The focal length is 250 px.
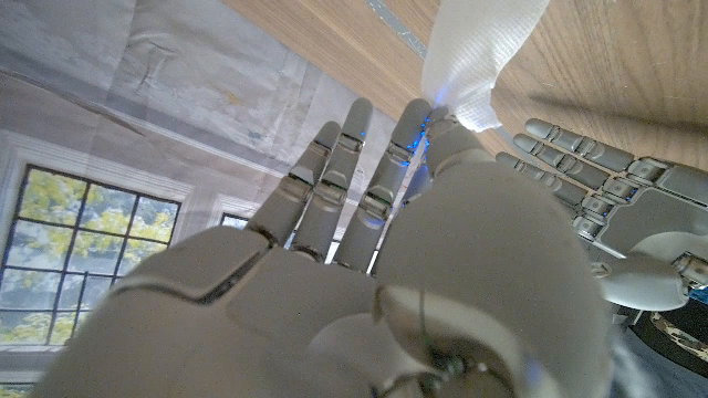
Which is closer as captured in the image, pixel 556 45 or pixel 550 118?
pixel 556 45

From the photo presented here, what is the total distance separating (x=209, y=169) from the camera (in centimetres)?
41.6

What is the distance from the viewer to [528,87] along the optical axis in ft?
0.854

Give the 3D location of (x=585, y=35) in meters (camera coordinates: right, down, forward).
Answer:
(0.161, -0.112, 0.174)

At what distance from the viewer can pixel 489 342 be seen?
4.5 centimetres

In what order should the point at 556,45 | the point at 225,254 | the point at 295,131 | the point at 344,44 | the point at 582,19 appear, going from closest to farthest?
1. the point at 225,254
2. the point at 582,19
3. the point at 556,45
4. the point at 344,44
5. the point at 295,131

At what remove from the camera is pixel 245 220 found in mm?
467

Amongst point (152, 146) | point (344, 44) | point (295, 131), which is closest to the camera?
point (344, 44)

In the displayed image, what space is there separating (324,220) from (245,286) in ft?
0.182

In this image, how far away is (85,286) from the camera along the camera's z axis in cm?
38.1

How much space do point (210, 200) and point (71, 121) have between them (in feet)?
0.605

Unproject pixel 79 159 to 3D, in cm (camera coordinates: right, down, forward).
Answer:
(-38.0, -6.0, 33.4)

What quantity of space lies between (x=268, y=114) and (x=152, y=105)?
0.163 meters

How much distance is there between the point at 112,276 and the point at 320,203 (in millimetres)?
479

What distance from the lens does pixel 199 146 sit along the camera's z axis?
0.400 metres

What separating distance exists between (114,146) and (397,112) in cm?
47.9

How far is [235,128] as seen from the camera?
421 mm

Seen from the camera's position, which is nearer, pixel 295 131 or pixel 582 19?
pixel 582 19

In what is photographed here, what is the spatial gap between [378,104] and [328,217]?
47.0 cm

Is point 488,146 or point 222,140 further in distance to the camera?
point 488,146

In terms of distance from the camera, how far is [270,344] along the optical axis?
0.170 feet

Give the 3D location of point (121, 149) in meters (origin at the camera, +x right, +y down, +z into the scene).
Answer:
(-0.341, -0.077, 0.353)

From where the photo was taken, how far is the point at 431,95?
12.3cm
